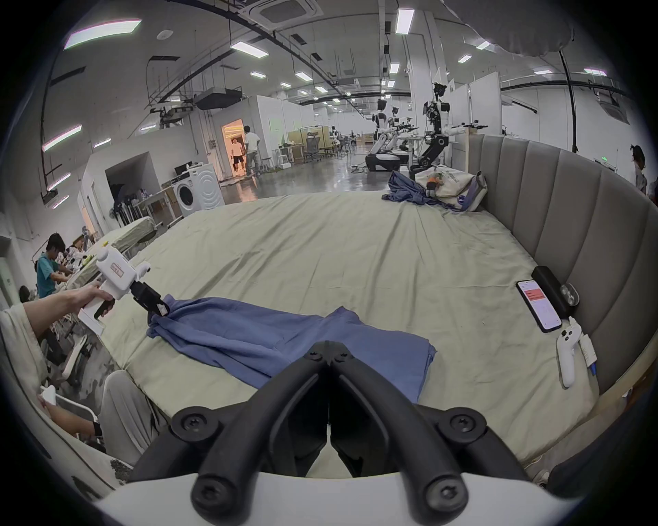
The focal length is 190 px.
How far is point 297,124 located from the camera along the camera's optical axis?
6059mm

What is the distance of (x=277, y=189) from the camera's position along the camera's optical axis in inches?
139.14

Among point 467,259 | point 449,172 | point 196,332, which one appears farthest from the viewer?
point 449,172

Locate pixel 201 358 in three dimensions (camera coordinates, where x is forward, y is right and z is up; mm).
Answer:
(293, -244, -183)

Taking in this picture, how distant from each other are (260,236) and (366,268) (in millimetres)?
427

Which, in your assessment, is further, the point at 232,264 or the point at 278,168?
the point at 278,168

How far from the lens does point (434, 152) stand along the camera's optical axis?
2.010 meters

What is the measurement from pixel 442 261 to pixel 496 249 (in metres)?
0.220

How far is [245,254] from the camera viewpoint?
1.971 feet

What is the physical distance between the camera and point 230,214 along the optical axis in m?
1.036

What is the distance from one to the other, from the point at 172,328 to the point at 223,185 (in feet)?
20.718

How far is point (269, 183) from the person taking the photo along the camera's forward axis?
4.234 meters

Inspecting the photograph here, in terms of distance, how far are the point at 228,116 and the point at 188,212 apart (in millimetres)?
5545

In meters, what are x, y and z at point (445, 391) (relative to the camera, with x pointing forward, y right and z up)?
(0.212, 0.171, -0.188)

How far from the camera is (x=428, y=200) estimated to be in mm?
782

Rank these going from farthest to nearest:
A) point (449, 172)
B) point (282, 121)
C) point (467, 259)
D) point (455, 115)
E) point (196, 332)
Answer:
point (282, 121)
point (455, 115)
point (449, 172)
point (467, 259)
point (196, 332)

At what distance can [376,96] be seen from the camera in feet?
16.530

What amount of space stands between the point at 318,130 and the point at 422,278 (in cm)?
725.0

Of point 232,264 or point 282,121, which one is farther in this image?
point 282,121

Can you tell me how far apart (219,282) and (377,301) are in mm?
424

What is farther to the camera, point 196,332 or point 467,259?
point 467,259

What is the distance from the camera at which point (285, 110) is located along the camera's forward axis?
579.1 centimetres

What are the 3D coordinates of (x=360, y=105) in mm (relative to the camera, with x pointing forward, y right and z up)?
(5398, 1114, 5594)
